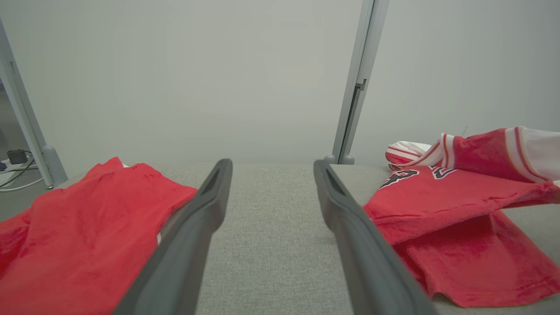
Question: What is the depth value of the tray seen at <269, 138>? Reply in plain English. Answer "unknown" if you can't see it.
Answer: unknown

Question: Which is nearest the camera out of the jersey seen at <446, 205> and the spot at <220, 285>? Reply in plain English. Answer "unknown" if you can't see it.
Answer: The spot at <220, 285>, it seems.

